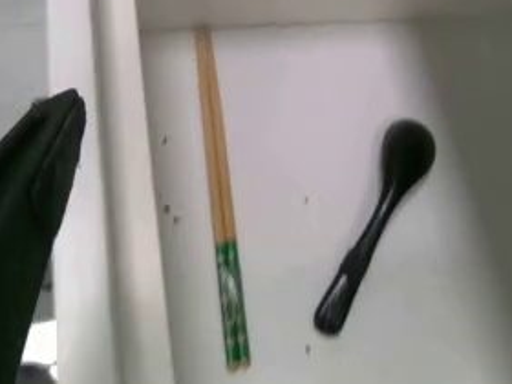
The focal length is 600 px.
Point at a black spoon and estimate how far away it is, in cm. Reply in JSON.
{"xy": [408, 143], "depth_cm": 39.6}
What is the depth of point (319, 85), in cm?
42.7
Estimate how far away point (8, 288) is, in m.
0.087
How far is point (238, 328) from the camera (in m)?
0.355
